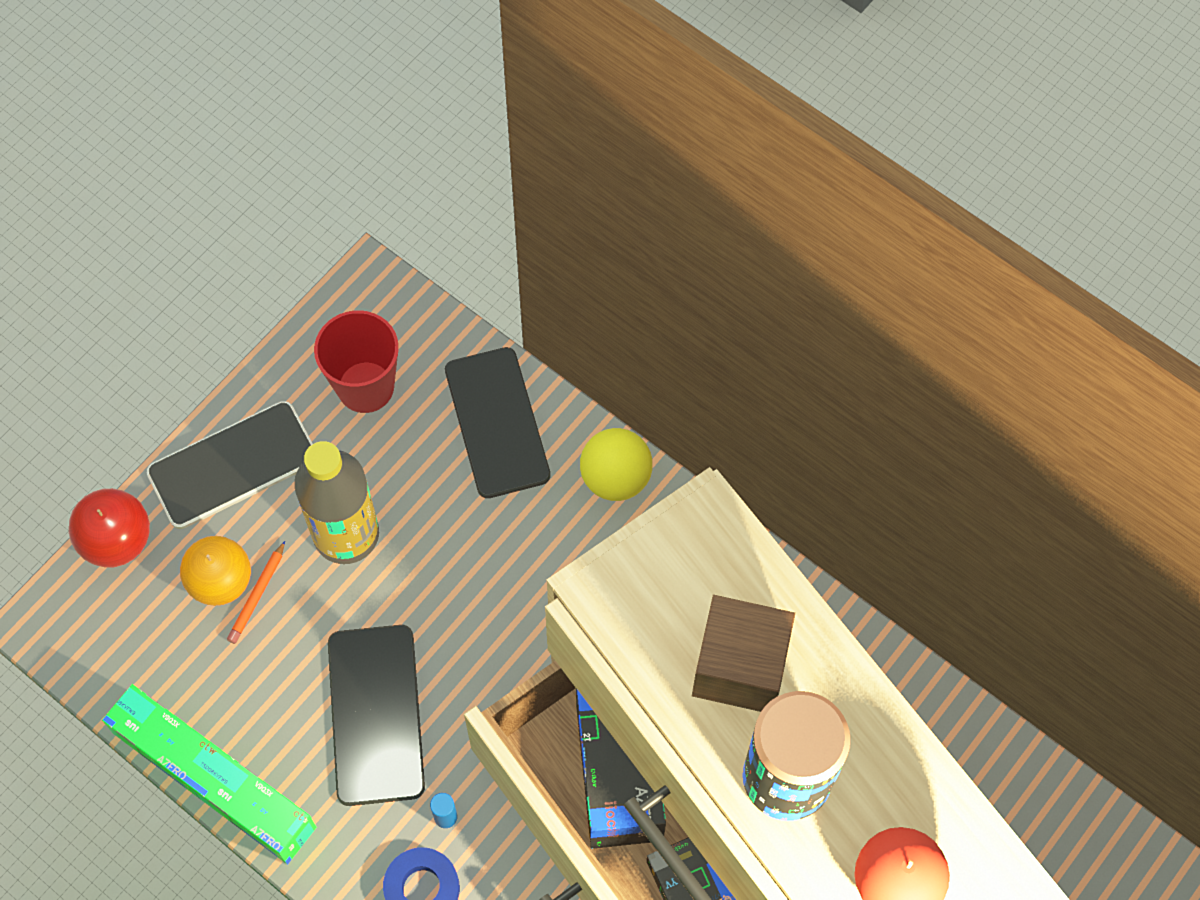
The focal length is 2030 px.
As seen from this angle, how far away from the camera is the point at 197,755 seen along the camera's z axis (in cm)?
172.7

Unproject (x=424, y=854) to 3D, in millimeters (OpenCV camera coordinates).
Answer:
(-149, 344, 1724)

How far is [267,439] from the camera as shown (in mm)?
1884

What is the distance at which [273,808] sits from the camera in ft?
5.608

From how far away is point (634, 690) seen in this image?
60.13 inches

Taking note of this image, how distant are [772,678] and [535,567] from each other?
0.424 meters

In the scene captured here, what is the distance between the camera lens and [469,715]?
1662 mm

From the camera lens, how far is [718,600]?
1490mm

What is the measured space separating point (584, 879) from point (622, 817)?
0.078 m

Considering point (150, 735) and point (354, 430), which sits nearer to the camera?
point (150, 735)

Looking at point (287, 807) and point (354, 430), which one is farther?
point (354, 430)

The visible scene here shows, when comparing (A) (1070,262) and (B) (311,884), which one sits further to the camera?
(A) (1070,262)

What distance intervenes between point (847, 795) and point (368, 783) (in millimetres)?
466

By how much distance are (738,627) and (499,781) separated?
34.3 centimetres

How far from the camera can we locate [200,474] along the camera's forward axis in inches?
73.61

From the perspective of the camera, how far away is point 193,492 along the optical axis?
1.863m

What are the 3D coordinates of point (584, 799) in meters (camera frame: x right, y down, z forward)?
(-0.013, 0.302, 1.750)
